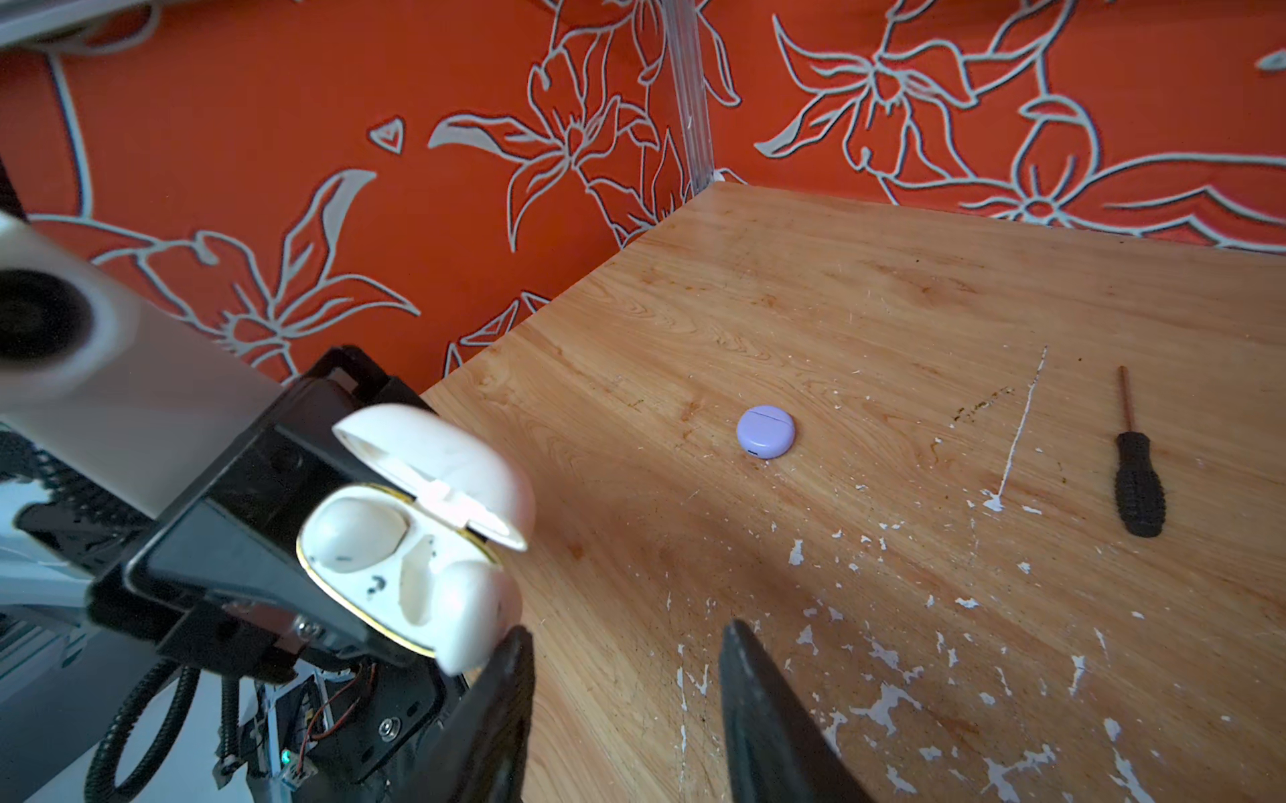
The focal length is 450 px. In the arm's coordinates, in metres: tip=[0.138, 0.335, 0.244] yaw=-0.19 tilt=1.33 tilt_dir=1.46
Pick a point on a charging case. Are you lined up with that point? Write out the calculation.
Charging case: at (386, 547)
Going straight down, the gripper lands: below the picture
Offset right in the picture ~ -0.048 m
Offset up in the picture ~ 0.016 m
Picture right, in the arm's axes = (cos(yaw), sin(yaw)) = (cos(-0.19), sin(-0.19)) = (0.982, -0.189)
Picture up, in the arm's axes = (-sin(yaw), cos(yaw)) = (0.189, 0.982)
Move = offset right * picture right + offset up * picture up = -0.048 * (0.982, -0.189) + 0.016 * (0.189, 0.982) = (-0.044, 0.025) m
New position = tip + move = (0.138, 0.335) + (-0.044, 0.025) = (0.094, 0.360) m
Length of the move = sqrt((-0.044)**2 + 0.025**2) = 0.051 m
Lined up (within 0.02 m)? 0.051 >= 0.02, so no
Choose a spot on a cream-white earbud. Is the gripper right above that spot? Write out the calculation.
Cream-white earbud: at (475, 603)
Going straight down, the gripper lands: below the picture
Offset right in the picture ~ -0.025 m
Offset up in the picture ~ 0.003 m
Picture right, in the arm's axes = (cos(yaw), sin(yaw)) = (cos(-0.19), sin(-0.19)) = (0.982, -0.189)
Picture up, in the arm's axes = (-sin(yaw), cos(yaw)) = (0.189, 0.982)
Move = offset right * picture right + offset up * picture up = -0.025 * (0.982, -0.189) + 0.003 * (0.189, 0.982) = (-0.024, 0.008) m
New position = tip + move = (0.138, 0.335) + (-0.024, 0.008) = (0.114, 0.343) m
Length of the move = sqrt((-0.024)**2 + 0.008**2) = 0.025 m
Lined up (within 0.02 m)? 0.025 >= 0.02, so no
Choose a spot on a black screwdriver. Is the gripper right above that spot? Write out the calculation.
Black screwdriver: at (1140, 494)
Going straight down, the gripper lands: below the picture
Offset right in the picture ~ 0.274 m
Offset up in the picture ~ 0.132 m
Picture right, in the arm's axes = (cos(yaw), sin(yaw)) = (cos(-0.19), sin(-0.19)) = (0.982, -0.189)
Picture up, in the arm's axes = (-sin(yaw), cos(yaw)) = (0.189, 0.982)
Move = offset right * picture right + offset up * picture up = 0.274 * (0.982, -0.189) + 0.132 * (0.189, 0.982) = (0.294, 0.078) m
New position = tip + move = (0.138, 0.335) + (0.294, 0.078) = (0.432, 0.413) m
Length of the move = sqrt(0.294**2 + 0.078**2) = 0.304 m
Lined up (within 0.02 m)? 0.304 >= 0.02, so no
